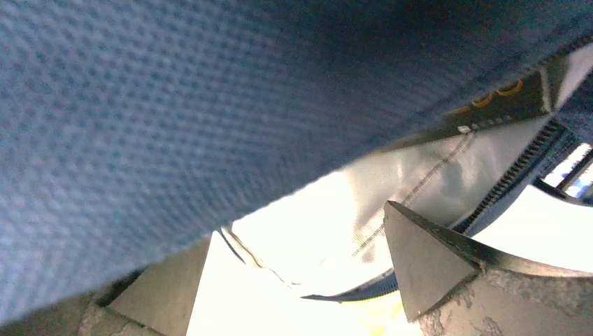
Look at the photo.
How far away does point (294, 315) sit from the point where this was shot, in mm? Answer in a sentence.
The z-distance from the camera to point (294, 315) is 286 mm.

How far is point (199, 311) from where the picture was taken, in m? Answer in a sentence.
The z-distance from the camera to point (199, 311) is 0.374 m.

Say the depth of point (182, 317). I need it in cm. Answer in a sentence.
The z-distance from the camera to point (182, 317) is 11.1 cm.

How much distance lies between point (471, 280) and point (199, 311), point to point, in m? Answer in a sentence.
Point (471, 280) and point (199, 311) sit about 0.375 m from each other.

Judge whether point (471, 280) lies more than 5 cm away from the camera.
yep

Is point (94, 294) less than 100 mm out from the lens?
yep

